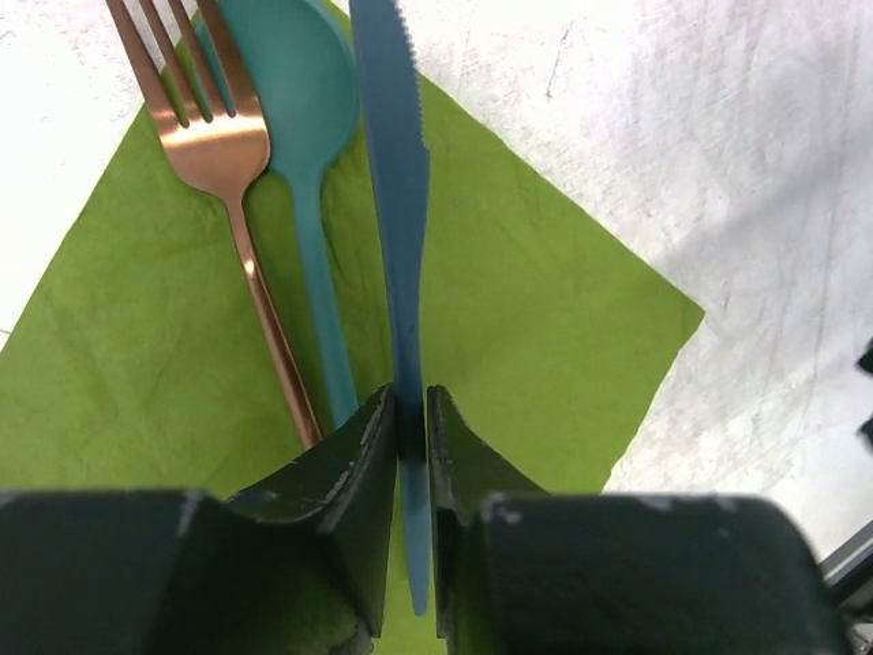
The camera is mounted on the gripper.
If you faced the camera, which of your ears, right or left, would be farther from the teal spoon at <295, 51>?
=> left
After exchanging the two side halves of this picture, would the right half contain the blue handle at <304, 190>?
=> yes
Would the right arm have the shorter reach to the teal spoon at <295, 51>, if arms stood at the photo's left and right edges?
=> no
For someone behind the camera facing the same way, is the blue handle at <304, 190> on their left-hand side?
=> yes
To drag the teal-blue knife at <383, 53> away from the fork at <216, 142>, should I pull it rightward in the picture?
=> yes
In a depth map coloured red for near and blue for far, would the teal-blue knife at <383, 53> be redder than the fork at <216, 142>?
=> yes
